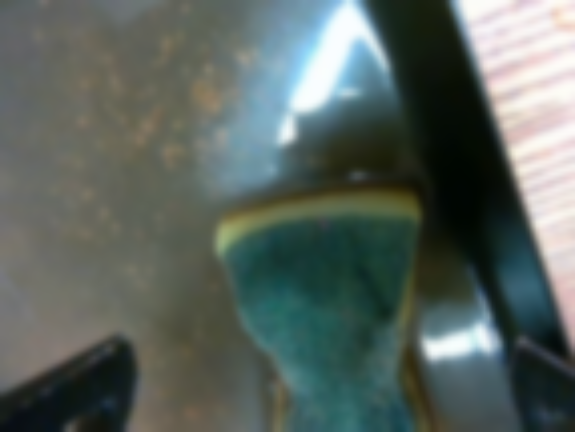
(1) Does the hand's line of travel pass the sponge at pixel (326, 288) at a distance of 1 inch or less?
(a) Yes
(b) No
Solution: a
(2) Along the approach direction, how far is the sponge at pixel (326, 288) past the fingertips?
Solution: 0.3 inches
